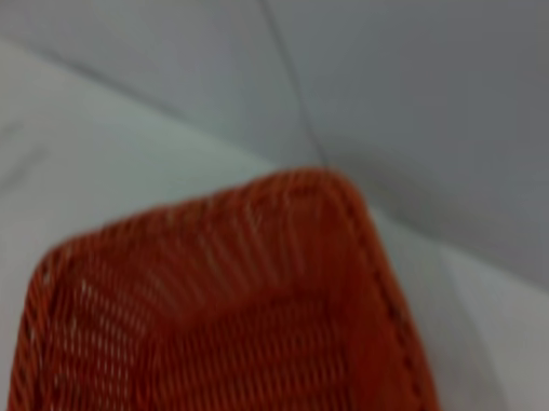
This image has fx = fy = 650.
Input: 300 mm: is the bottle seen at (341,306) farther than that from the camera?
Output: I can't answer that: there isn't a bottle in the photo.
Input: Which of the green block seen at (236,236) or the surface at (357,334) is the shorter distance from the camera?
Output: I don't see any green block in this image.
